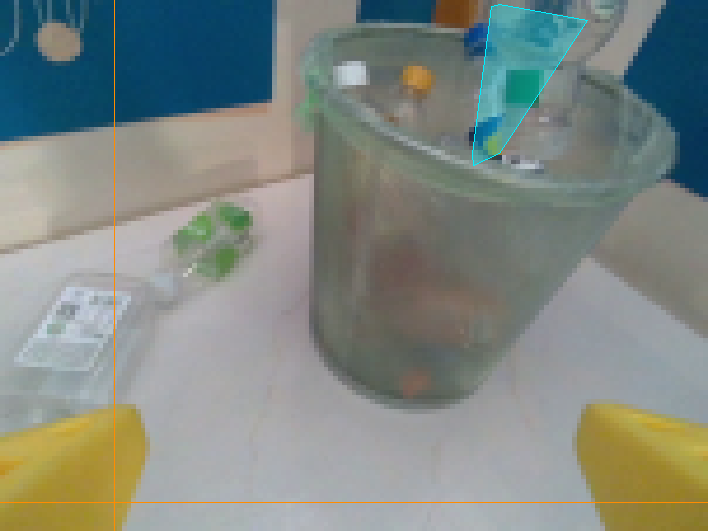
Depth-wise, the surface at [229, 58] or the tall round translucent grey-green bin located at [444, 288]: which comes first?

The tall round translucent grey-green bin located at [444, 288]

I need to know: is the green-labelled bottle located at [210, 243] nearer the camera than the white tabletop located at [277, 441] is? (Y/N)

N

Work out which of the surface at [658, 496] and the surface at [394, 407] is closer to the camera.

The surface at [658, 496]

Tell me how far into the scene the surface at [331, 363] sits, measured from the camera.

Around 436 mm

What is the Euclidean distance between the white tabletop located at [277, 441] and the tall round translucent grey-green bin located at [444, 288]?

Around 210 mm

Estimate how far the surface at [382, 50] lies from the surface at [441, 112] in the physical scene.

Around 79 mm

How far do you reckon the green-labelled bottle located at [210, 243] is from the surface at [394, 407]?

Around 261 mm

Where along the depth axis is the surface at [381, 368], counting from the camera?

Around 385 mm

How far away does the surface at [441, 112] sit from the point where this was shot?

Around 411 mm

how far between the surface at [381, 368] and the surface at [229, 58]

Around 397 mm

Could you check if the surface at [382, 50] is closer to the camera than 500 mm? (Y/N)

Y

